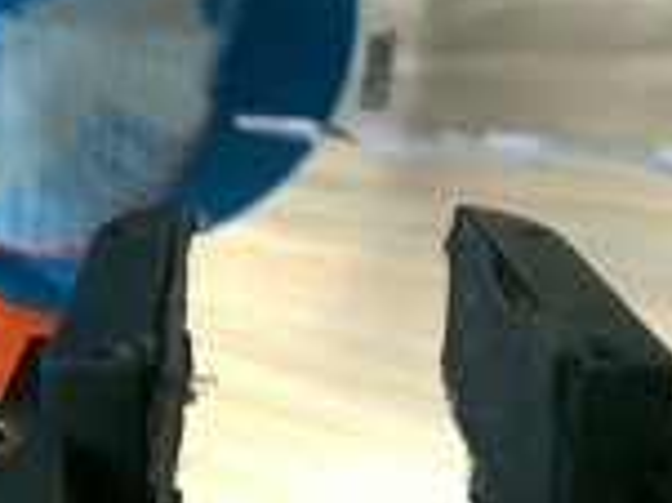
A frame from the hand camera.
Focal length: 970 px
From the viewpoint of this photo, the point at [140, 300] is 0.082 meters away.
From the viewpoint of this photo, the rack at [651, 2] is 0.262 meters away.
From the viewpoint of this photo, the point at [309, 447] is 0.325 meters away.
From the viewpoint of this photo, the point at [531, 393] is 0.083 meters away.
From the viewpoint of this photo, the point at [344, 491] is 0.315 meters away.
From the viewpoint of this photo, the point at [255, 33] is 0.261 meters away.
